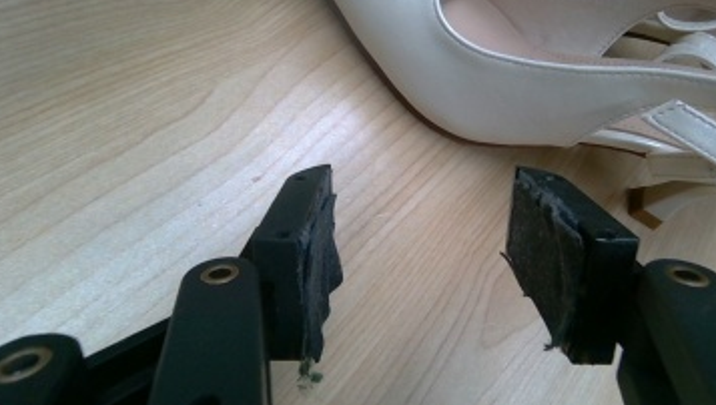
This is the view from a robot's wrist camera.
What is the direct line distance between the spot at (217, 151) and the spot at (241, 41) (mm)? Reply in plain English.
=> 48mm
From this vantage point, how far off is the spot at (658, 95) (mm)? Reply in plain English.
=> The camera is 122mm from the spot at (658, 95).
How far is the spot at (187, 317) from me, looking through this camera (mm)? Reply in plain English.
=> It's 62mm away.
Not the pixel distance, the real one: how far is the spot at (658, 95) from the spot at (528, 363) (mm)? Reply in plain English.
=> Approximately 99mm.
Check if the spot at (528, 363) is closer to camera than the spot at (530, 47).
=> Yes.
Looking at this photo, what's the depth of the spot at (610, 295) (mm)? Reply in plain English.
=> I'd estimate 73mm.
